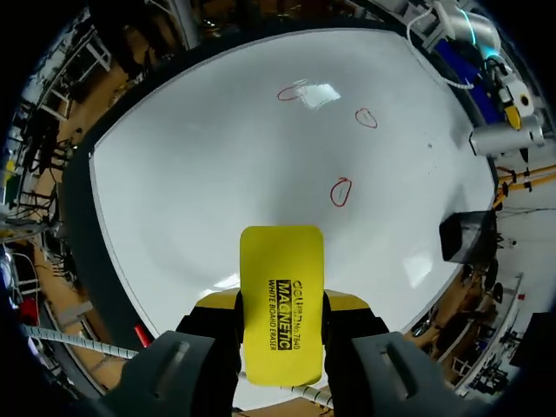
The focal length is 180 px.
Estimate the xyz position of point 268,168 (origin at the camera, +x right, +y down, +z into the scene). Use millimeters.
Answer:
(-16, -52, 214)

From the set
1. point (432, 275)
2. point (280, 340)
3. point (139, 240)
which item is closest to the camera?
point (280, 340)

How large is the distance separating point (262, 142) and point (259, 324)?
0.197 m

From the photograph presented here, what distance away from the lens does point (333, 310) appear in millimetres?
74

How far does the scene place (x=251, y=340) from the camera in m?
0.081

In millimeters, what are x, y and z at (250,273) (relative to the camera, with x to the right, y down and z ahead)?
(-17, 32, 92)

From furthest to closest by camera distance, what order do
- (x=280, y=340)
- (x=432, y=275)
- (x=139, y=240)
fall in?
(x=432, y=275) → (x=139, y=240) → (x=280, y=340)

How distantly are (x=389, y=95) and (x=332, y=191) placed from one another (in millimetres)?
225

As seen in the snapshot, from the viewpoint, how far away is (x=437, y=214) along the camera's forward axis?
0.753 ft

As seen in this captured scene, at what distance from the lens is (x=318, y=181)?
0.217 m

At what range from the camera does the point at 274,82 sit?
222mm

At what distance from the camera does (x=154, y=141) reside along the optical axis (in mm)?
206

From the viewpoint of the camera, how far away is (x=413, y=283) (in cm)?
22.0

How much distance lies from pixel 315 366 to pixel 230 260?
0.505 feet

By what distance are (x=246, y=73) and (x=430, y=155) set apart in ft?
1.114

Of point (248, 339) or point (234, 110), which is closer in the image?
point (248, 339)

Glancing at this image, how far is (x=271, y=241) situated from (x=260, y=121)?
18.1cm

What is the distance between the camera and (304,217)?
21.3cm

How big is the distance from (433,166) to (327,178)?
21.3 centimetres

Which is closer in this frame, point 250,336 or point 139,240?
point 250,336

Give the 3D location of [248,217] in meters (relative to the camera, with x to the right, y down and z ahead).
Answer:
(-0.039, 0.006, 0.209)

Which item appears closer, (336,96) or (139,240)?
(139,240)

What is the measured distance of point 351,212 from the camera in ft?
0.715
